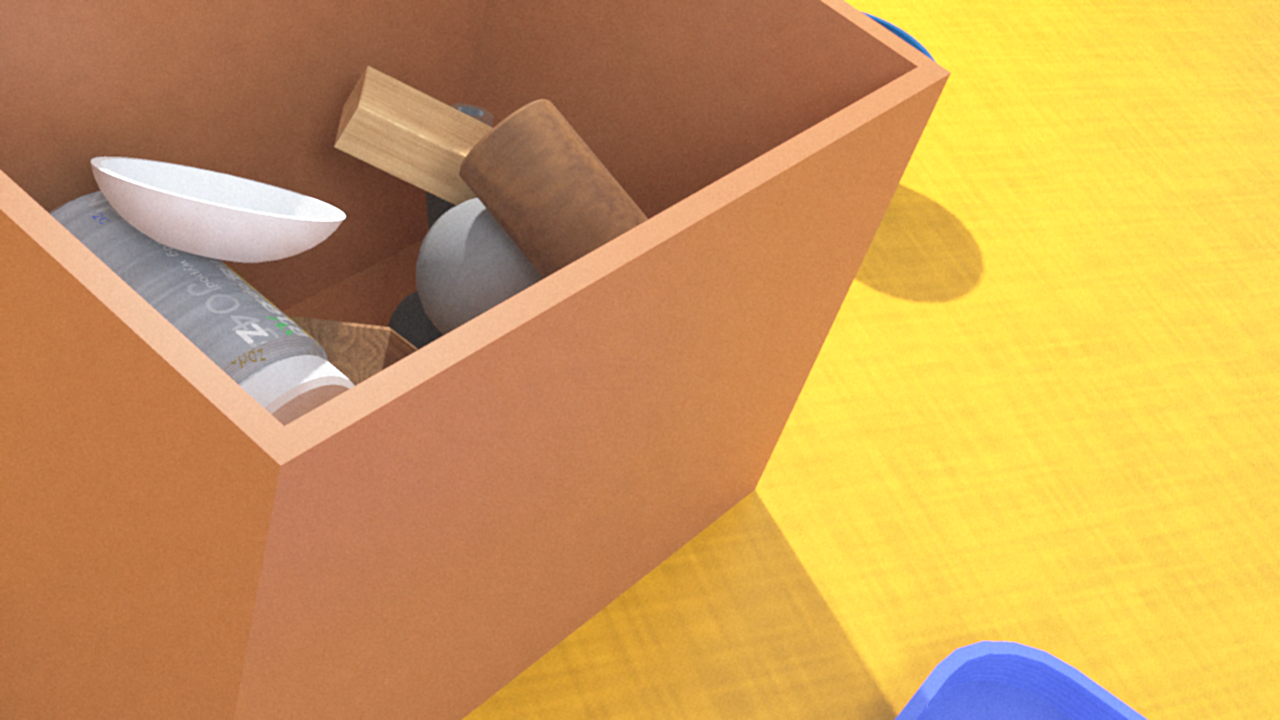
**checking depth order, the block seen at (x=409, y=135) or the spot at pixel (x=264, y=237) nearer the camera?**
the spot at pixel (x=264, y=237)

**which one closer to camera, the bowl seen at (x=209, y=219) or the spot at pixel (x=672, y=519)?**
the bowl seen at (x=209, y=219)

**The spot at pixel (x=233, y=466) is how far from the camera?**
roughly 16.1 inches

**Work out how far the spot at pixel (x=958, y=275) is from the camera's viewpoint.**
roughly 34.9 inches

